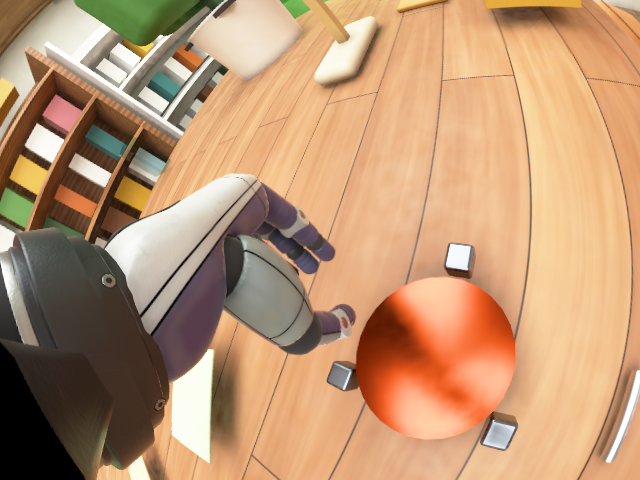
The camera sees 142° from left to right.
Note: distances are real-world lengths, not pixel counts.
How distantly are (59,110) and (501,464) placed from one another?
248.9 centimetres

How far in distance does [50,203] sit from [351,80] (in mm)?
2346

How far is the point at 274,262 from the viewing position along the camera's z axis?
0.088 m

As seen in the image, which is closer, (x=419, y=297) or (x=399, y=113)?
(x=419, y=297)

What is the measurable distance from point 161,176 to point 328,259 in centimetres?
138.4

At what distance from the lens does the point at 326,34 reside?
64.8 centimetres

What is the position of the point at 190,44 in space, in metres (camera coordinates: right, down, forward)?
(-0.527, -0.796, 0.741)

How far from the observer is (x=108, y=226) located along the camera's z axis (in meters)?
1.473

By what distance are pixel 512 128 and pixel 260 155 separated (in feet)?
1.492

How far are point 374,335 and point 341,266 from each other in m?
0.124

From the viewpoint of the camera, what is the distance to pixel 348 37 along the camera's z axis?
17.33 inches

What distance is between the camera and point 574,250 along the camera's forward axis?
0.462ft

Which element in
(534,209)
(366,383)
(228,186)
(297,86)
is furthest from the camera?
(297,86)

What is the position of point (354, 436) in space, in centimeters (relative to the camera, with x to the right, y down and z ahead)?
(3.3, 18.7, 19.4)

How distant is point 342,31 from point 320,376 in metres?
0.617

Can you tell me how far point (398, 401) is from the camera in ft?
0.444

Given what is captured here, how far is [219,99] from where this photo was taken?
1.089m

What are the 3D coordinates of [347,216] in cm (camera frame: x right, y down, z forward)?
(3.3, -2.8, 30.6)

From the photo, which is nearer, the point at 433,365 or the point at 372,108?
the point at 433,365

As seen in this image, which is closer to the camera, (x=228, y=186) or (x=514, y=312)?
(x=228, y=186)

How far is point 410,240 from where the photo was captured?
0.245m

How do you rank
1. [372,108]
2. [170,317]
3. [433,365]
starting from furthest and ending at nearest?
[372,108]
[433,365]
[170,317]

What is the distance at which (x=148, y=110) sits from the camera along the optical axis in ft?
4.575
